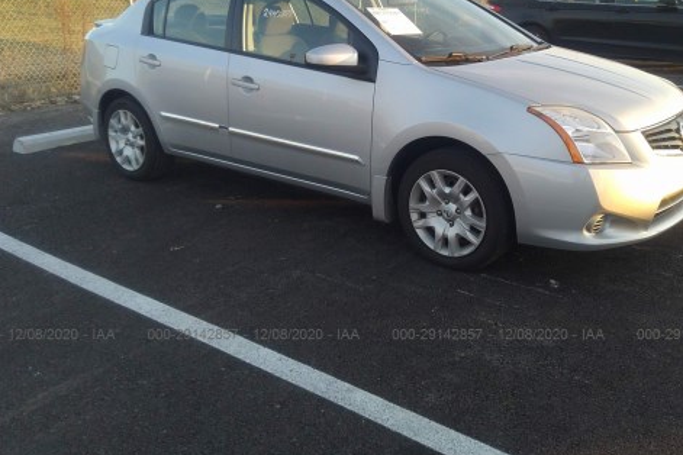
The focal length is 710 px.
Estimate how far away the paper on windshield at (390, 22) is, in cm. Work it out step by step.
Edge pixels: (366, 9), (422, 34)
Actual size ≈ 38.0 cm
Size in the image = √((422 − 366)² + (34 − 9)²) = 61 px
Depth = focal length × actual size / size in the image = 710 × 38.0 / 61 = 442.3 cm
